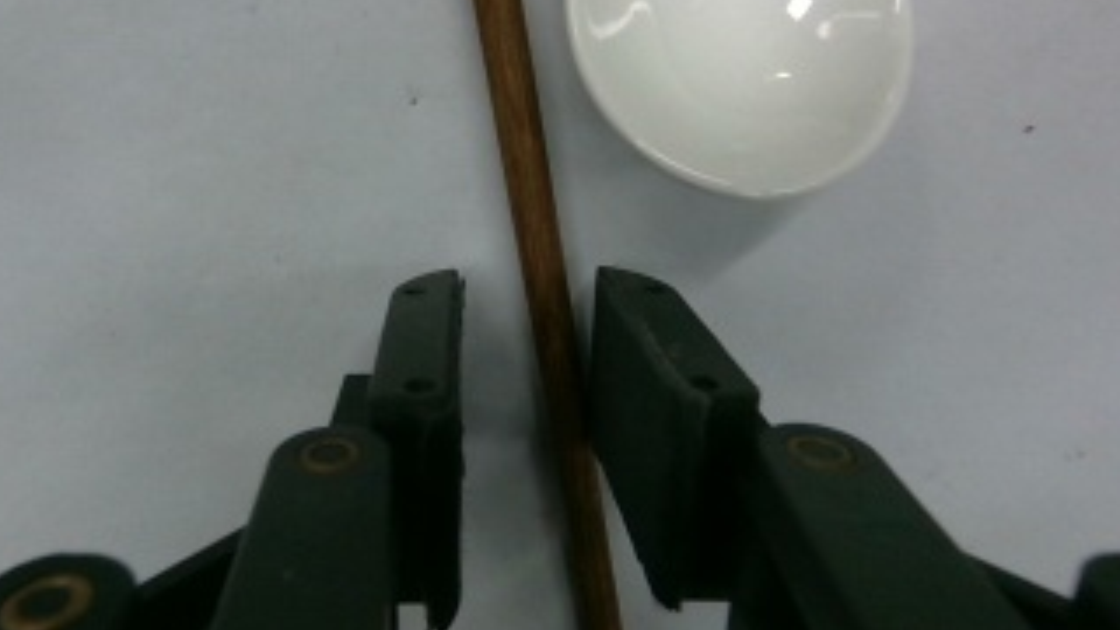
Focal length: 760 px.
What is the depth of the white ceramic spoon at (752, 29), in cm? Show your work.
Real size ≈ 4.2 cm
Opposite edges: (568, 29), (911, 29)
Apparent size = 911 - 568 = 343 px
Depth = focal length * real size / apparent size = 760 * 4.2 / 343 = 9.3 cm
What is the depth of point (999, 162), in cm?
10.9
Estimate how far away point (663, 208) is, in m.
0.11
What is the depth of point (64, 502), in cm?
10.9
